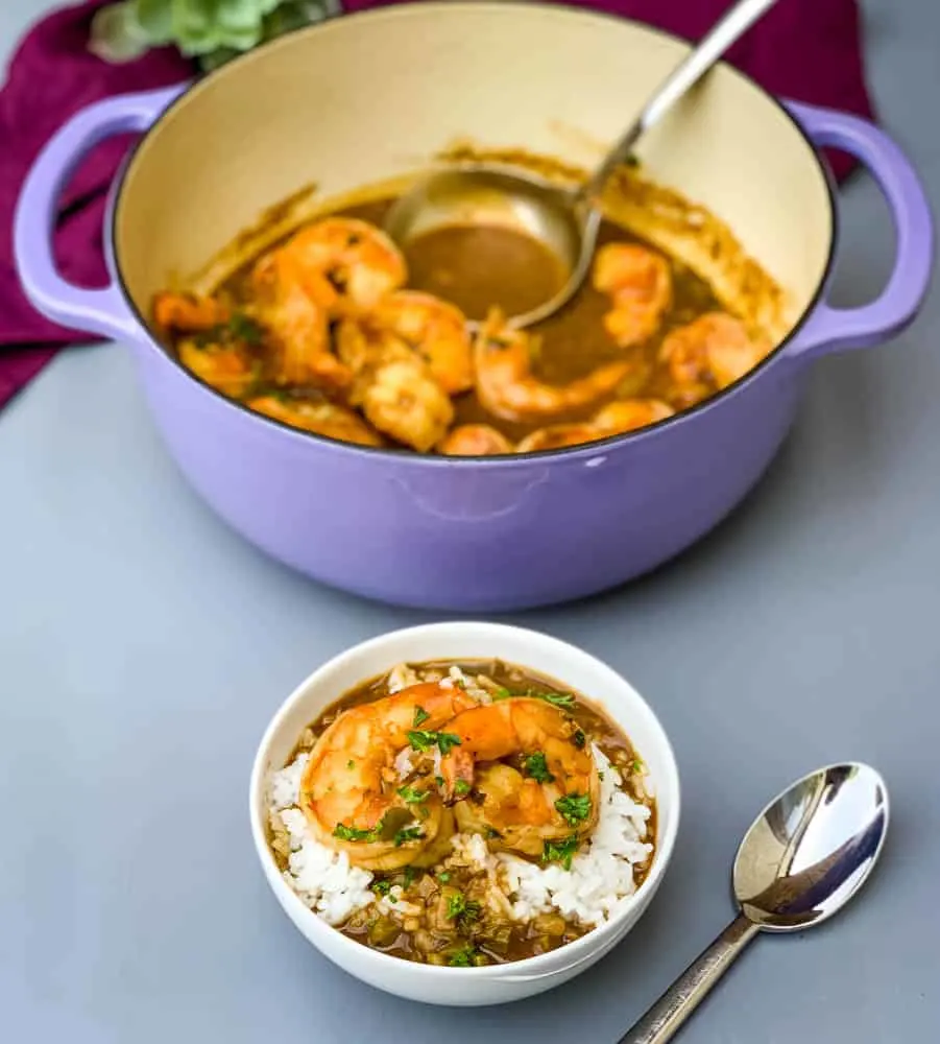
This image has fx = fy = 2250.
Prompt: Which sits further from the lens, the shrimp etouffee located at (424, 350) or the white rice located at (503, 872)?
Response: the shrimp etouffee

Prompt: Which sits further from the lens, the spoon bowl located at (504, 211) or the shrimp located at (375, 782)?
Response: the spoon bowl

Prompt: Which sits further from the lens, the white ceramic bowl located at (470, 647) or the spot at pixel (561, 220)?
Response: the spot at pixel (561, 220)

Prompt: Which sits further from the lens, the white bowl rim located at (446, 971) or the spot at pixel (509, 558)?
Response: the spot at pixel (509, 558)

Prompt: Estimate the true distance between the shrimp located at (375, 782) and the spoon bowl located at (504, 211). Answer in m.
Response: approx. 0.339 m

